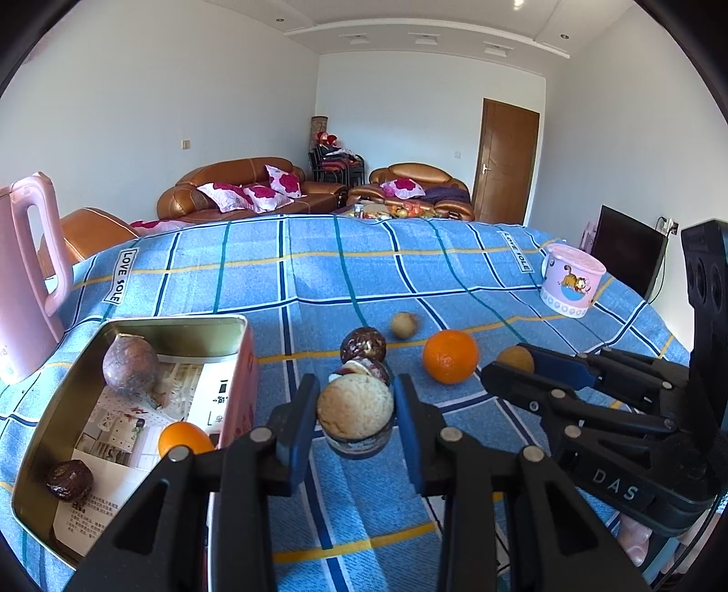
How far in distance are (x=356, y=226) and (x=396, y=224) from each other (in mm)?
67

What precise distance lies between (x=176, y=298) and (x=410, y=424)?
1.012ft

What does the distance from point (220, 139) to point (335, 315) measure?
3.038m

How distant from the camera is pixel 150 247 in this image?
30.8cm

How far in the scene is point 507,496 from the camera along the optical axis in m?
0.062

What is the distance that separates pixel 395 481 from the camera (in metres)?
0.141

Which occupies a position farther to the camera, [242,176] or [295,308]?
[242,176]

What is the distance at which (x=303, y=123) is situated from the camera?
3471 millimetres

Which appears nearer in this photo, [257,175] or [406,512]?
[406,512]

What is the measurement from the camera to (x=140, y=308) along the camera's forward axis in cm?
26.0

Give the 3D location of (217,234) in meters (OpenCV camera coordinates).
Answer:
(-0.192, -0.107, 0.341)

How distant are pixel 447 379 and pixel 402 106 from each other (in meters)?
4.409

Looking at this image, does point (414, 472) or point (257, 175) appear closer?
point (414, 472)

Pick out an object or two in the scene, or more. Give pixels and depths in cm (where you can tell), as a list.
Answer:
- dark fruit [69,475]
- brown round fruit [130,367]: 14.7 cm
- open tin box [237,364]: 15.3 cm

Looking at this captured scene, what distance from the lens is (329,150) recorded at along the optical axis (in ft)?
11.382

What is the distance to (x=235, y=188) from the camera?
2043 millimetres

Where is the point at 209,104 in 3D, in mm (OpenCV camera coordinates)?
(-1473, -2078, 1928)

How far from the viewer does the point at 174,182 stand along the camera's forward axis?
6.412ft
